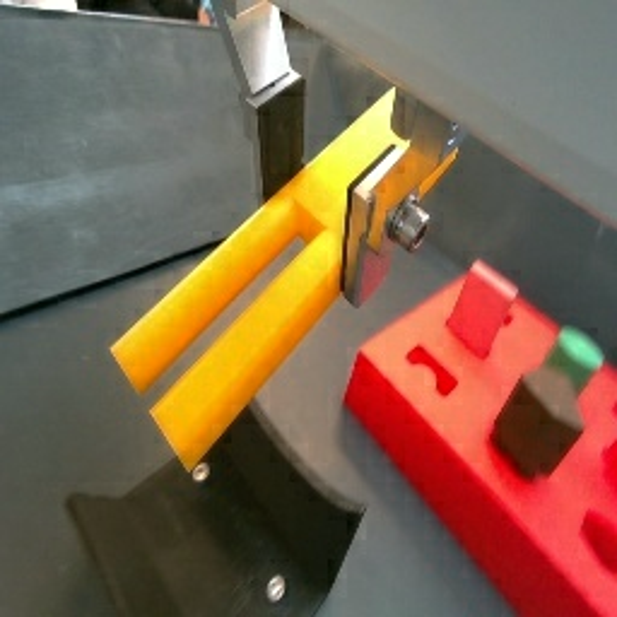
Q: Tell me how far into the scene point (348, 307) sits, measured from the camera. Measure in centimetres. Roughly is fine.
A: Point (348, 307) lies at roughly 43 cm from the camera.
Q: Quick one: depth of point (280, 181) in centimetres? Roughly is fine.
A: The picture puts point (280, 181) at a depth of 15 cm.
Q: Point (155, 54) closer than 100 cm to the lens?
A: yes
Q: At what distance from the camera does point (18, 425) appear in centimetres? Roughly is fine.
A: The range from the camera to point (18, 425) is 26 cm.
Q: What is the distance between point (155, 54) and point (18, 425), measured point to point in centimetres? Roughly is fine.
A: Measured point to point, point (155, 54) and point (18, 425) are 33 cm apart.
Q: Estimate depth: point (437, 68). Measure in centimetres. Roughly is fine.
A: The picture puts point (437, 68) at a depth of 6 cm.
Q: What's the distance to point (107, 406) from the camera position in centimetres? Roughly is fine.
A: From the look of it, point (107, 406) is 28 cm from the camera.
